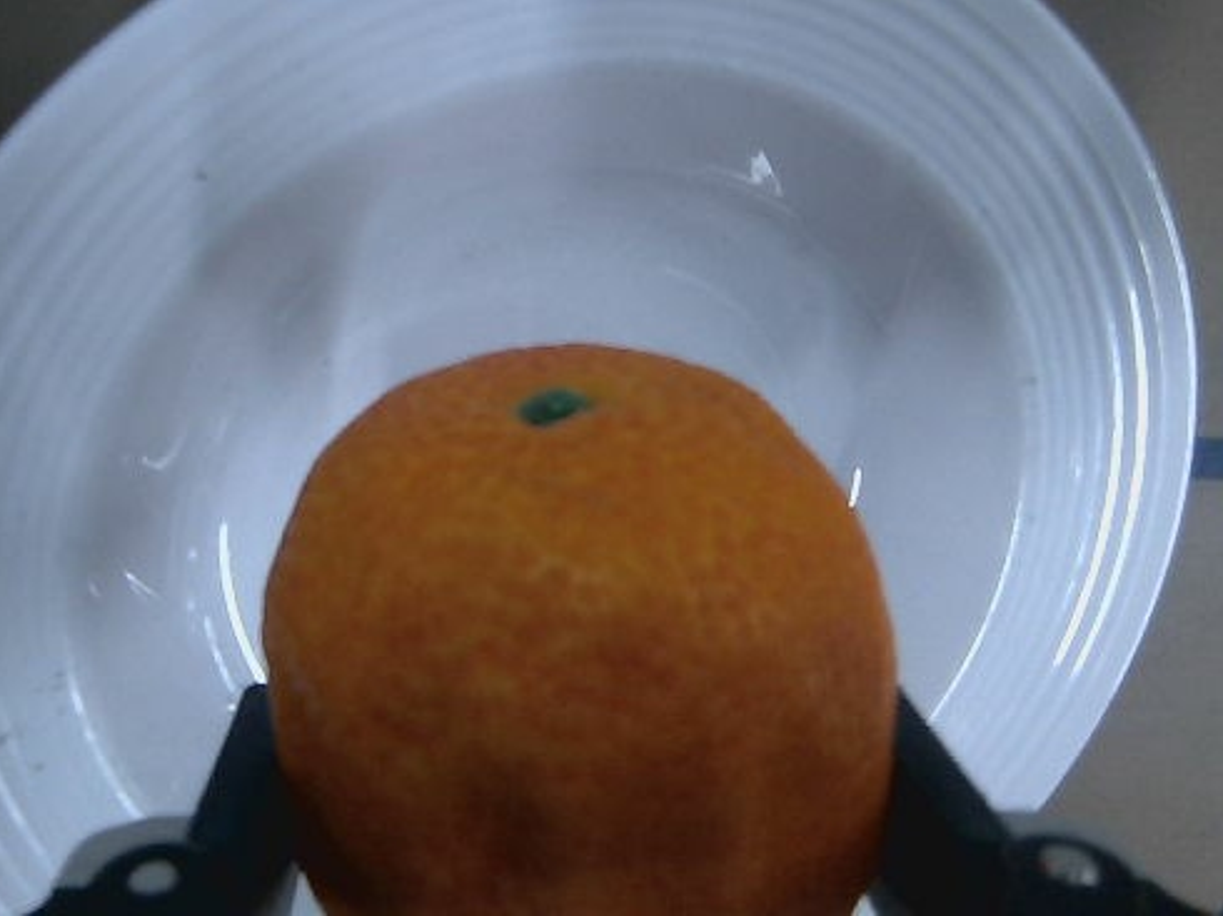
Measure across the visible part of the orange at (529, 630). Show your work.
True size ≈ 6.9 cm
Edges: (265, 630), (889, 630)
Apparent size = 889 - 265 = 624 px
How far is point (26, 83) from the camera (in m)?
0.160
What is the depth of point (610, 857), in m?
0.106
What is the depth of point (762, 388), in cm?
20.3
